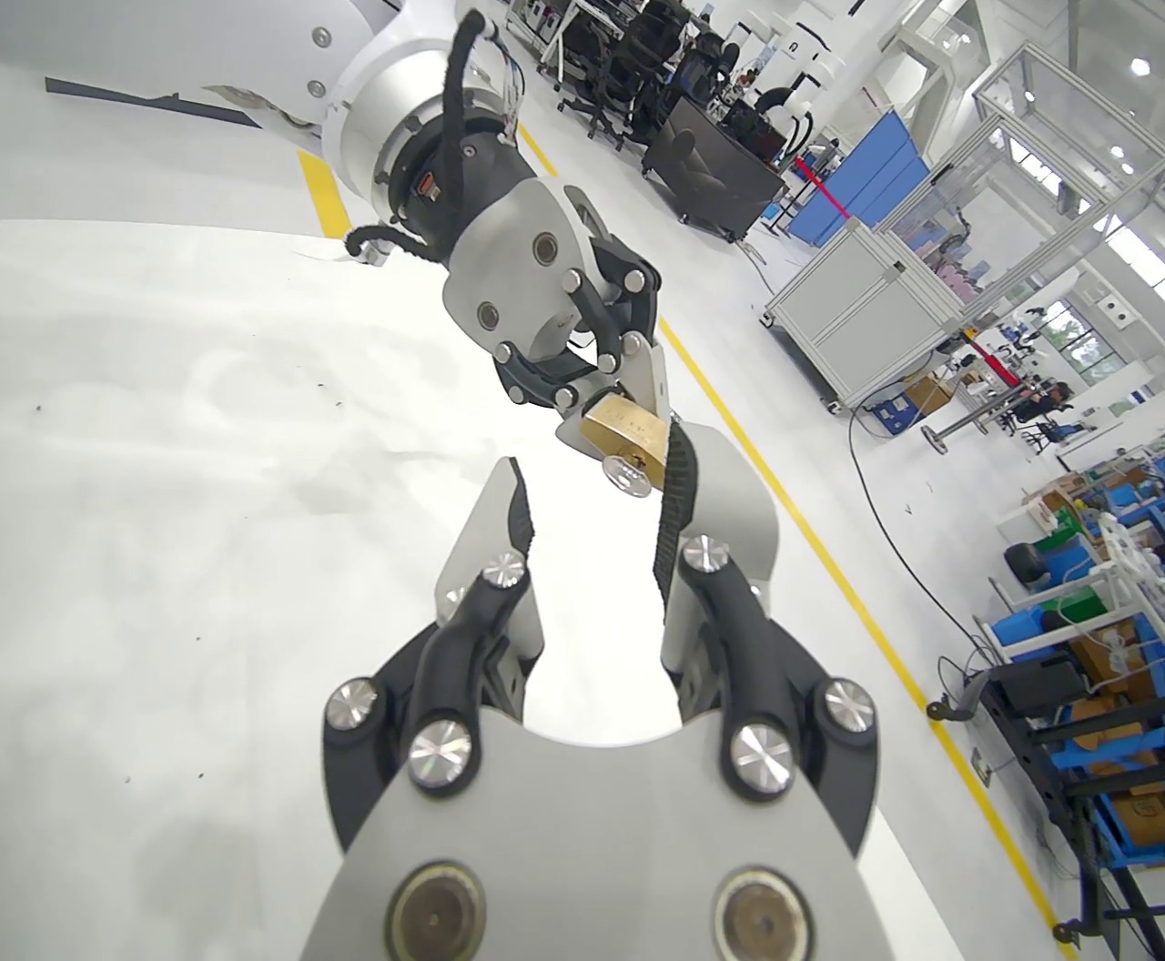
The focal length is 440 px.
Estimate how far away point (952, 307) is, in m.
2.231
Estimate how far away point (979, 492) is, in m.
3.505
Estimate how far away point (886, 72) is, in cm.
542.4
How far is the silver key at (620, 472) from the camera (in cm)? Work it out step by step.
Physical span ≈ 2.3 cm
Opposite edges: (602, 461), (649, 492)
Span in pixels = √((649 − 602)² + (492 − 461)²) = 56 px
Distance from the camera = focal length × physical span ÷ span in pixels = 440 × 2.3 ÷ 56 = 18.1 cm
